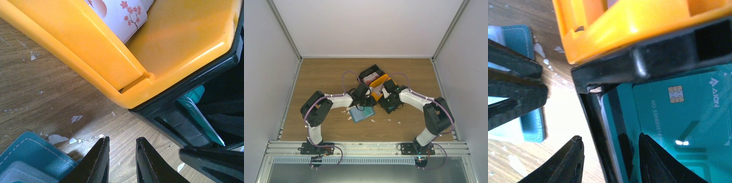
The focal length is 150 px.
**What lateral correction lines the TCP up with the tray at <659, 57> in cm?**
1.1 cm to the right

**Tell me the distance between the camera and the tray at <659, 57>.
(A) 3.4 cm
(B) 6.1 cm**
(A) 3.4 cm

